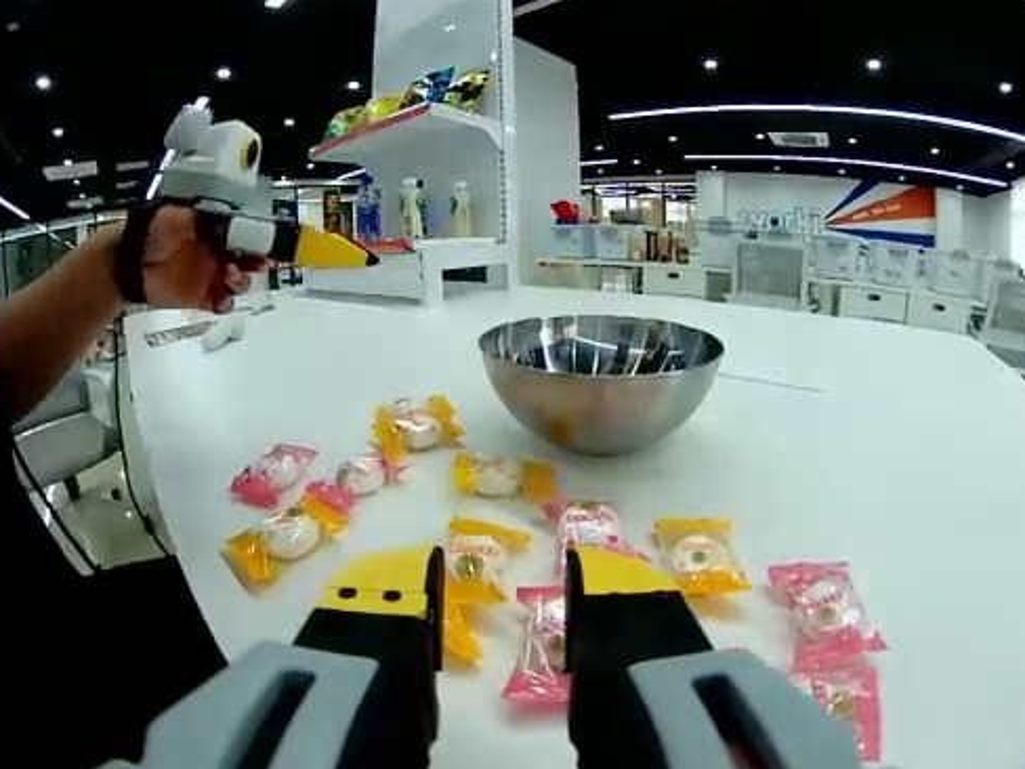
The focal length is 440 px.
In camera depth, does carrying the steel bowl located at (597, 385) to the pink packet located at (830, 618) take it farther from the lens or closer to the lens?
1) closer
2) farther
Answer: 1
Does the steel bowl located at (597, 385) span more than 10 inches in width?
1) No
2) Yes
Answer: 1
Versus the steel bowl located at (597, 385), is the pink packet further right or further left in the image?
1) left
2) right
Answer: 2
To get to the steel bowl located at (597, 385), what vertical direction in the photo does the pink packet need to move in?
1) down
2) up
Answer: 2
